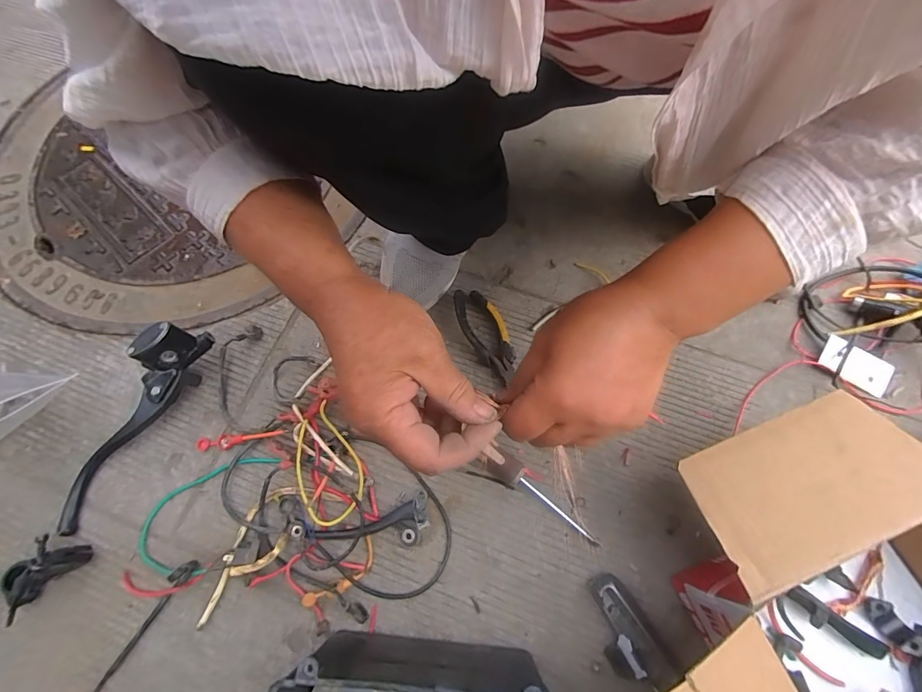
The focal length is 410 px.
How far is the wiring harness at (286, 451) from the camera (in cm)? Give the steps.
Endpoints: (137, 549), (451, 528)
Actual size ≈ 32.3 cm
Size in pixels = √((451 - 137)² + (549 - 528)²) = 315 px
Distance = focal length · actual size / size in pixels = 410 · 32.3 / 315 = 42.0 cm
